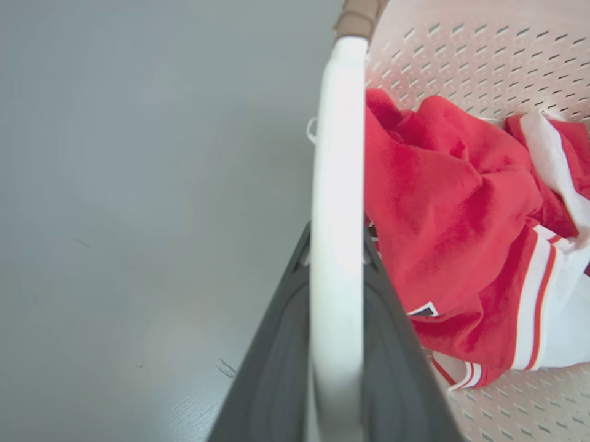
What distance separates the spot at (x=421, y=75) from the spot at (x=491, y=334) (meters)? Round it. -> 0.15 m.
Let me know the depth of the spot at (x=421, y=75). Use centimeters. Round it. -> 16 cm.
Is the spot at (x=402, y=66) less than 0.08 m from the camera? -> No.
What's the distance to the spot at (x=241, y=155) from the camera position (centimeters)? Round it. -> 25 cm.
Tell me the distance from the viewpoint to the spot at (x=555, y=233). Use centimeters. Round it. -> 16 cm.
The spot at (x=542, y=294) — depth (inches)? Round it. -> 6 in.
